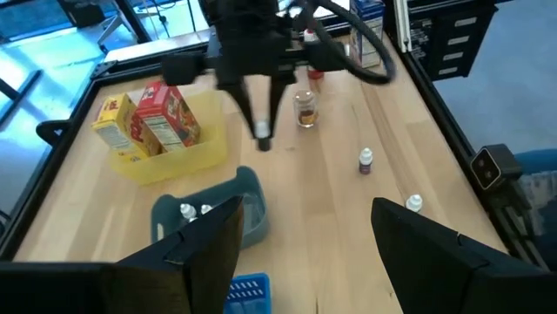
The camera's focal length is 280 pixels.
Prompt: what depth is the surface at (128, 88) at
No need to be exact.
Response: 690 mm

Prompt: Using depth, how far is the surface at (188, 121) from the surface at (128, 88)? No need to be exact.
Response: 306 mm

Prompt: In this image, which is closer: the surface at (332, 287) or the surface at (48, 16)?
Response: the surface at (332, 287)

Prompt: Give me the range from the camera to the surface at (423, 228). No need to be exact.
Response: 77 mm

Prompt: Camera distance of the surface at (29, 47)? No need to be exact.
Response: 3134 mm

